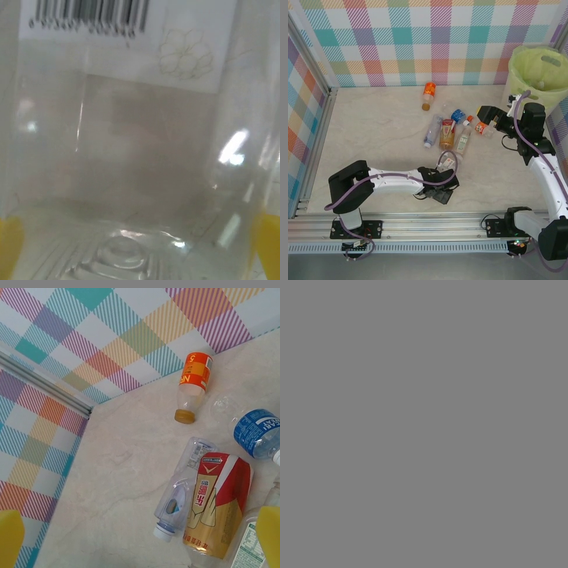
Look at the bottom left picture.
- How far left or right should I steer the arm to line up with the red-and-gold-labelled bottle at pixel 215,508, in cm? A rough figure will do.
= right 10
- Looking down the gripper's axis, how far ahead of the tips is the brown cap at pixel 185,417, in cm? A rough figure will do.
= 38
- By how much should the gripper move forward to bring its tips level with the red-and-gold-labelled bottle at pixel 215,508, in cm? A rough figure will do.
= 16
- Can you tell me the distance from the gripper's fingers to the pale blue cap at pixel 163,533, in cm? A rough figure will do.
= 32
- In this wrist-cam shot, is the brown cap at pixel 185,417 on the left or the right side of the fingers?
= right
